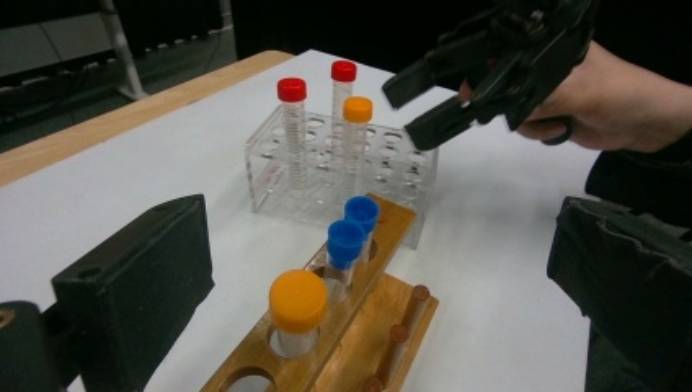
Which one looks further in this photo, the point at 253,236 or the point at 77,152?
the point at 77,152

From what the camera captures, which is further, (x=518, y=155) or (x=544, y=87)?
(x=518, y=155)

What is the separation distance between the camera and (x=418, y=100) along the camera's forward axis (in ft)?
1.734

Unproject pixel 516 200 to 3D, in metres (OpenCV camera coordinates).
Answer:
(0.178, 0.004, 0.370)

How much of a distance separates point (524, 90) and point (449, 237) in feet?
0.507

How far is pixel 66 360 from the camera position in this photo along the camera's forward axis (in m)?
0.055

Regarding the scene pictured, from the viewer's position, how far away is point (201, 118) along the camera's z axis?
17.97 inches

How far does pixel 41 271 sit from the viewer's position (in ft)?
0.880

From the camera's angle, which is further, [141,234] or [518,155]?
[518,155]

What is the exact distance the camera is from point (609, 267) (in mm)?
72

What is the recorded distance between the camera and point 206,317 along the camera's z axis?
250 millimetres

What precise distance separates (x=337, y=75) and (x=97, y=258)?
0.252m

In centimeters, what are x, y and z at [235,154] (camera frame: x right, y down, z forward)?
(-12.5, -4.8, 40.2)

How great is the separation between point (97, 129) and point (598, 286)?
1.778 ft

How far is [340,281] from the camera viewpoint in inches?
6.52

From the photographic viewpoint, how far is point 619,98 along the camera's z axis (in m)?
0.234

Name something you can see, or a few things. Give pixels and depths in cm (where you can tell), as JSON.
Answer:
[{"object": "wooden rack", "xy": [359, 325]}, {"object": "orange-capped tube", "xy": [297, 311], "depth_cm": 12.2}]
